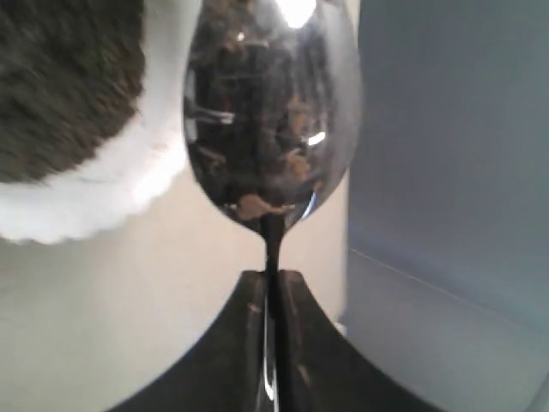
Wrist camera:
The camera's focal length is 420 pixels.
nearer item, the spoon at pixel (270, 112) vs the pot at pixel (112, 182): The spoon
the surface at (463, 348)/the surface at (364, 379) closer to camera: The surface at (364, 379)
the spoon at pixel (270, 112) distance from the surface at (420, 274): 84 centimeters
